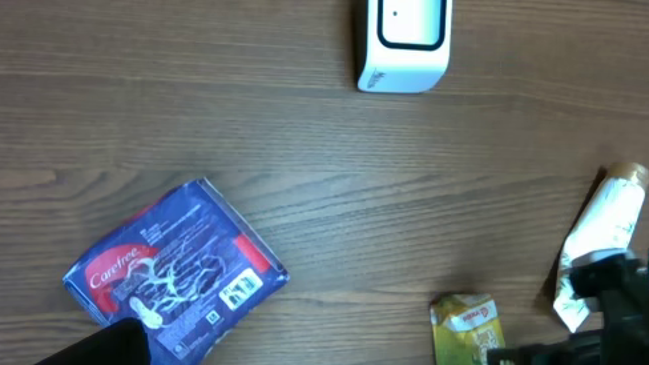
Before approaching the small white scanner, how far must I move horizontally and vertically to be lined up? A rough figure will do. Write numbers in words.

Three centimetres to the right and three centimetres up

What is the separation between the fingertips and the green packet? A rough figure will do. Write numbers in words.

Thirty-six centimetres

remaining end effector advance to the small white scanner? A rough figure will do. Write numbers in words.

Thirty-eight centimetres

